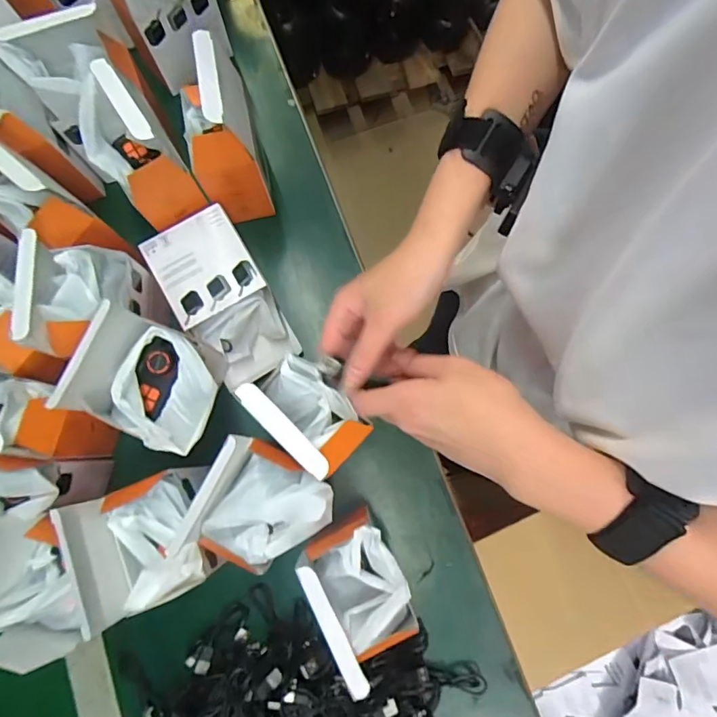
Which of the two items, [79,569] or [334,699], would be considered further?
[334,699]

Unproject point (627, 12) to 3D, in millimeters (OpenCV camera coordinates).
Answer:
(118, -152, 208)

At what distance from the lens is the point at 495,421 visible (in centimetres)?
27.8

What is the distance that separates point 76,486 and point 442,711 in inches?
17.07

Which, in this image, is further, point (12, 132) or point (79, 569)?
point (12, 132)

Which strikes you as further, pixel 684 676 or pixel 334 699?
pixel 684 676

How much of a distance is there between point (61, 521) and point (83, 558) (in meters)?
0.033

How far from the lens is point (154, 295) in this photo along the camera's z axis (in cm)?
50.7

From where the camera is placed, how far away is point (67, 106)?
469 mm

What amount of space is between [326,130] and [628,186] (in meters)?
1.348

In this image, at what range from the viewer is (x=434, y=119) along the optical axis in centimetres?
144.0

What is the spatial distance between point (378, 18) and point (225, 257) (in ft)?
3.144

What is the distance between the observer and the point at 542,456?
265 mm

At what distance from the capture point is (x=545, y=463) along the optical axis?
0.264 metres

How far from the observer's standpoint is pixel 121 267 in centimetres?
46.7

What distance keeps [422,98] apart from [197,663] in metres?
1.463

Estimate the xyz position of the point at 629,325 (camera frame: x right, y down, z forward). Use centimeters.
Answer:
(13.8, -1.7, 24.1)

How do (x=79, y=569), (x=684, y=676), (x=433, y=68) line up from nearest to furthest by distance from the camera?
(x=79, y=569) < (x=684, y=676) < (x=433, y=68)

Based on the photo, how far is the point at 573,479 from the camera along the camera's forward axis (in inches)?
10.15

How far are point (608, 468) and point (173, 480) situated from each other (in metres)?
0.349

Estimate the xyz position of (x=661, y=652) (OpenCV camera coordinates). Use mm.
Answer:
(396, 385, 619)

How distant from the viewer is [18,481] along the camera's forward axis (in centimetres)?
38.3

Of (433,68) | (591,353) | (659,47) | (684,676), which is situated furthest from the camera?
(433,68)
